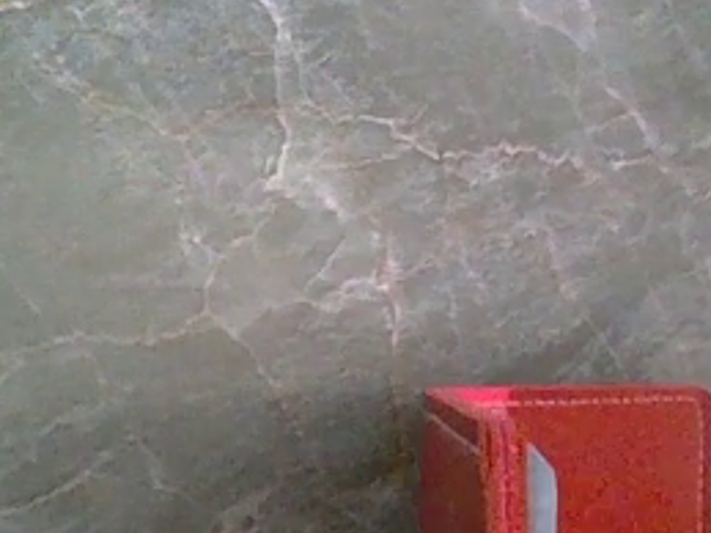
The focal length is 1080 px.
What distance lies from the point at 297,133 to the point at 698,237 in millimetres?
95

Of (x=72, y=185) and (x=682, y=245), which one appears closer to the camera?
(x=72, y=185)

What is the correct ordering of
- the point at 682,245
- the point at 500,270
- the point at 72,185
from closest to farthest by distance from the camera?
the point at 72,185, the point at 500,270, the point at 682,245

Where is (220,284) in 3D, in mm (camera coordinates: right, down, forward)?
(-20, 3, 171)

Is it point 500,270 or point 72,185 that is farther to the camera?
point 500,270

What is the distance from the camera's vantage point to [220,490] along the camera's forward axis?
16.7 centimetres

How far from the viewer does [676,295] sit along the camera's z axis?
8.70 inches

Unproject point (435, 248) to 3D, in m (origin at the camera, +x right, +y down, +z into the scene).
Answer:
(0.014, -0.003, 0.191)

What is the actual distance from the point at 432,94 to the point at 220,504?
0.08 metres

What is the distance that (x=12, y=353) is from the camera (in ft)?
0.51

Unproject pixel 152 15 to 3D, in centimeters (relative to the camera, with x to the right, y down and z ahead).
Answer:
(-3.0, -3.7, 17.0)

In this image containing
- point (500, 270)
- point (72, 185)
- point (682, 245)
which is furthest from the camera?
point (682, 245)

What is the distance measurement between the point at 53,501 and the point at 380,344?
5.8 cm

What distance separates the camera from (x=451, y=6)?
19.8cm

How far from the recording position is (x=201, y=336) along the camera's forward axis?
0.553 ft

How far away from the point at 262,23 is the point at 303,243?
0.04 metres

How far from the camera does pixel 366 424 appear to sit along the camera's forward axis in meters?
0.18

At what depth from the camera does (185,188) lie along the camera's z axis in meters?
0.17

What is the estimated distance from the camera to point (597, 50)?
21.6 centimetres

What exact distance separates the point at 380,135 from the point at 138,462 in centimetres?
6.8

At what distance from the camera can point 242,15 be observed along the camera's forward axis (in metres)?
0.18

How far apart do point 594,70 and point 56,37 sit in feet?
0.34
